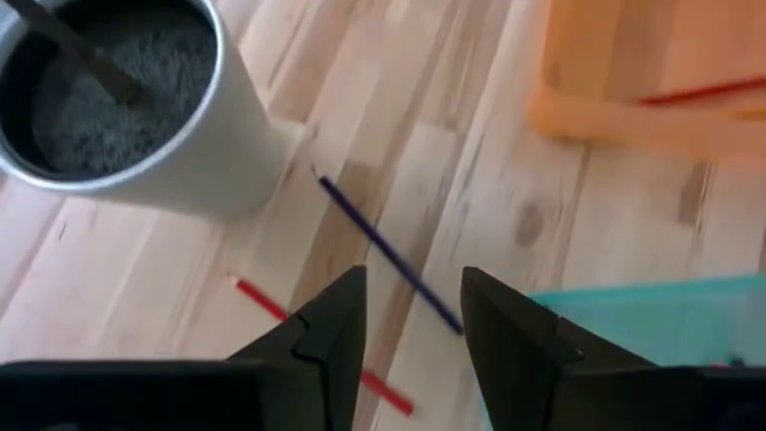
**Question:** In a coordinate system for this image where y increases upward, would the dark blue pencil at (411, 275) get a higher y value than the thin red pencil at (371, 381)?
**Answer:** yes

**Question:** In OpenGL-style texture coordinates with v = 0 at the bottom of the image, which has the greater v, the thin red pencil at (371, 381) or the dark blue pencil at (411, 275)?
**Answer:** the dark blue pencil

